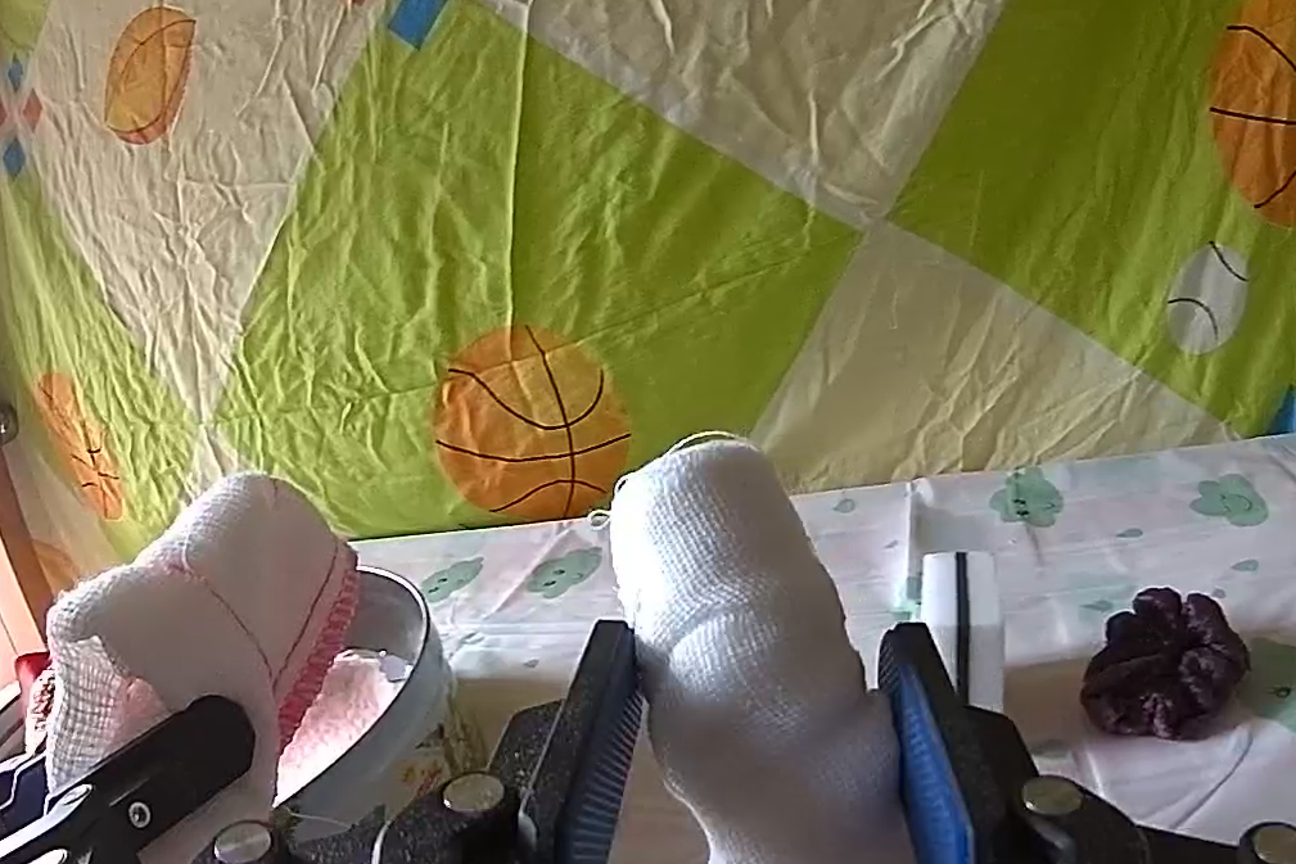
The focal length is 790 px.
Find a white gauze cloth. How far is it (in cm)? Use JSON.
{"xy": [771, 729], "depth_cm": 10.1}
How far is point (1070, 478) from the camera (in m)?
0.458
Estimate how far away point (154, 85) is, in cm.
47.4
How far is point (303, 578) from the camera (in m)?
0.160
